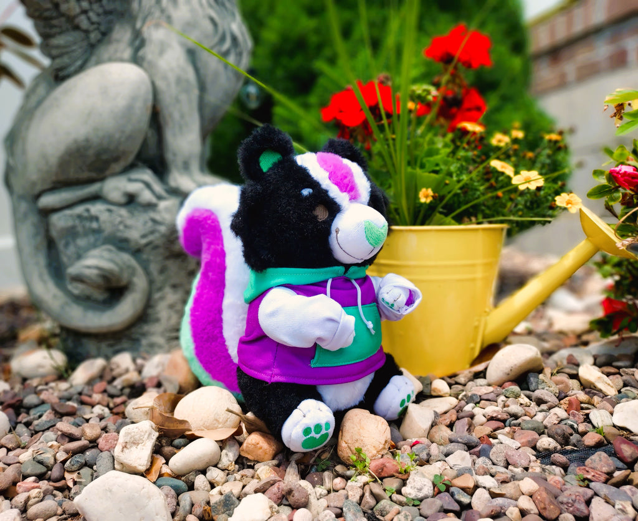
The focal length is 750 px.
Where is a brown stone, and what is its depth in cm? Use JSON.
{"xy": [362, 435], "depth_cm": 64.3}
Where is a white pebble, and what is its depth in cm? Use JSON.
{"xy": [122, 499], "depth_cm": 58.3}
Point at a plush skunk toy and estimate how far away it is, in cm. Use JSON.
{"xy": [295, 288], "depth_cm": 64.8}
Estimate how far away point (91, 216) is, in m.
0.885
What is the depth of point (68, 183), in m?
0.892
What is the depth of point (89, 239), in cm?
89.0
